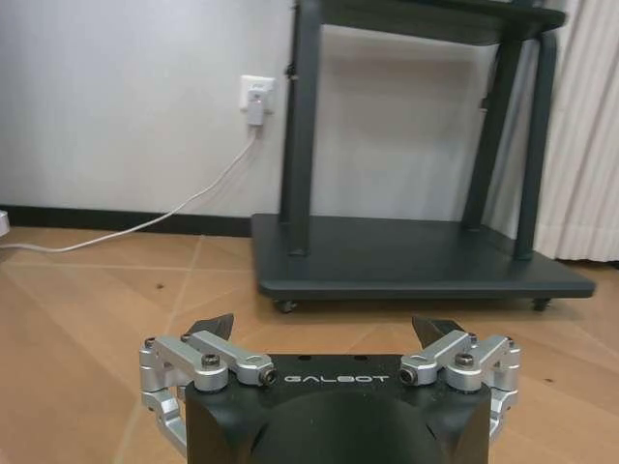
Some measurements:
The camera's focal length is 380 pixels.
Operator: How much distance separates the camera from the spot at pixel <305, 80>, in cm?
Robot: approximately 72.1 cm
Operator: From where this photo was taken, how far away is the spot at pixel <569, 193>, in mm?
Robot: approximately 1014 mm
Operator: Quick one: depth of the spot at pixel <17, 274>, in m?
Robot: approximately 0.766 m
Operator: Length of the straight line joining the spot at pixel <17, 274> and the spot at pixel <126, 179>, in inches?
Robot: approximately 13.8 in
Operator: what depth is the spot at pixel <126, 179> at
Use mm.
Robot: approximately 1007 mm
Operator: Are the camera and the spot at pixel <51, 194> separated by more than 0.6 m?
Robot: yes
